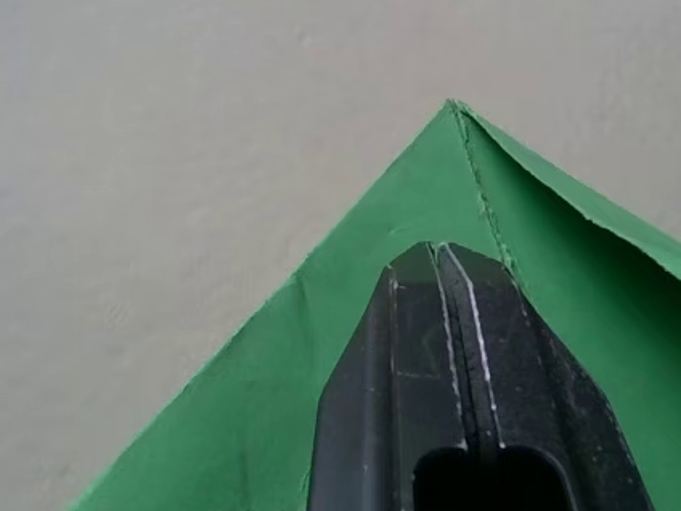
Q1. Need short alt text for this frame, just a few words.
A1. Black gripper over folded green sheet

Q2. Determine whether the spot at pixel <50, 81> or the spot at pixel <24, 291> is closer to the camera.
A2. the spot at pixel <24, 291>

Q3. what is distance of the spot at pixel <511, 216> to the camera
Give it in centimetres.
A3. 11.4 cm

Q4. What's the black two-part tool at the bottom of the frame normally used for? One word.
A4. gripping

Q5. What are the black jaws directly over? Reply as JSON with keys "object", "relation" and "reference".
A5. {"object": "black jaws", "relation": "over", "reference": "folded green sheet"}

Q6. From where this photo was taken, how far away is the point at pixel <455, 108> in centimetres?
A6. 12.9 cm

